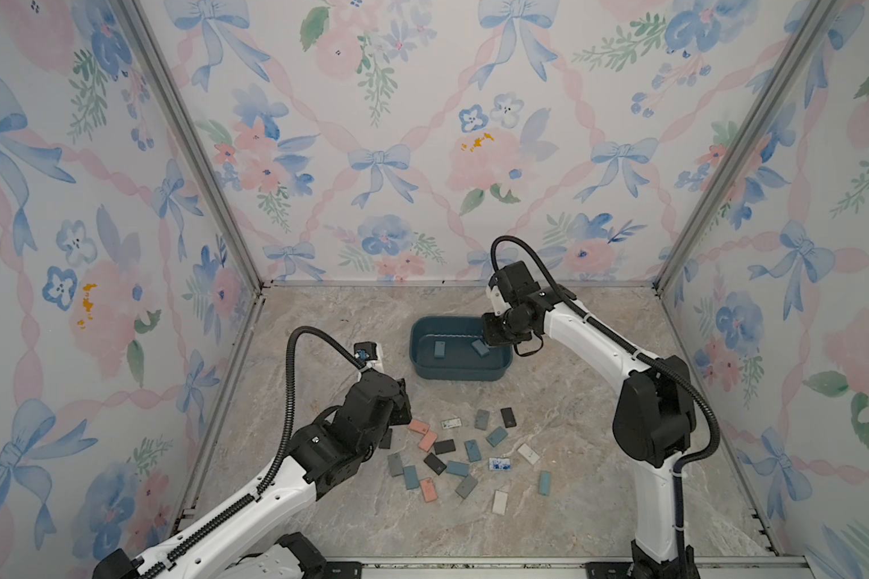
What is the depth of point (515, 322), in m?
0.792
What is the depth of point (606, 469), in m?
0.890
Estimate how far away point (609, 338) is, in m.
0.610
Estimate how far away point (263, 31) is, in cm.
78.4
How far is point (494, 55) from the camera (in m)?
0.818
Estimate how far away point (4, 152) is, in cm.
51.6
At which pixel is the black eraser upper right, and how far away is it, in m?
(507, 415), 0.965 m
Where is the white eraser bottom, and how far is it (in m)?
(500, 503), 0.844 m
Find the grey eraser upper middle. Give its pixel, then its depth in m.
(481, 423), 0.950 m
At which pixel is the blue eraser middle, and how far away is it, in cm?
(474, 454), 90.4 cm
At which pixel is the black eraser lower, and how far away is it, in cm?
(433, 461), 89.9 cm
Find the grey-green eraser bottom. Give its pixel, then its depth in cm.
(466, 486), 86.3 cm
